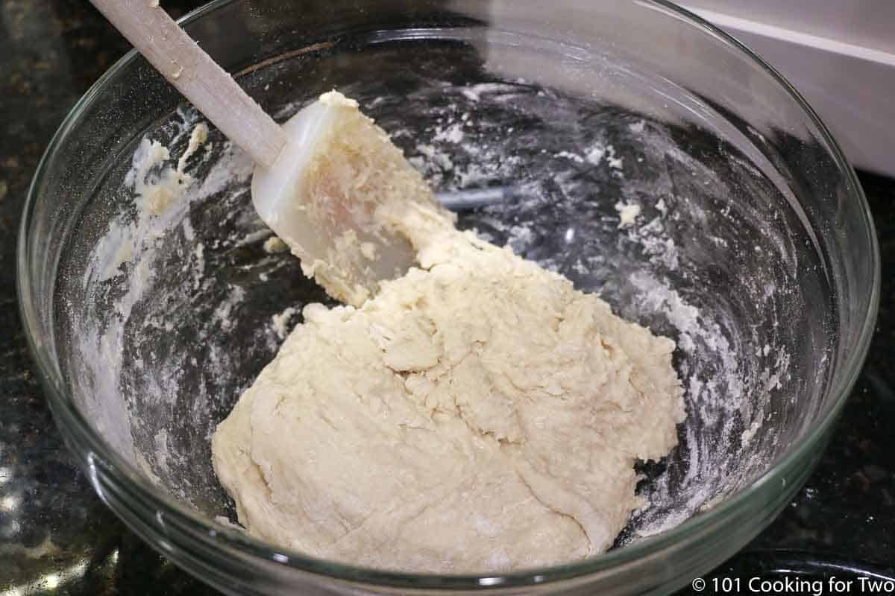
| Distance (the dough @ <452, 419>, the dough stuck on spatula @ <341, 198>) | 8 centimeters |
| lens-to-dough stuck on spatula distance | 44 centimeters |
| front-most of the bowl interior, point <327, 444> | Point <327, 444> |
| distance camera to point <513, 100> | 47 centimeters |
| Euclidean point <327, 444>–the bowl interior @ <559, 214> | 12 centimeters |
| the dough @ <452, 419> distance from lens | 42 centimeters |
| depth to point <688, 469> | 42 centimeters |
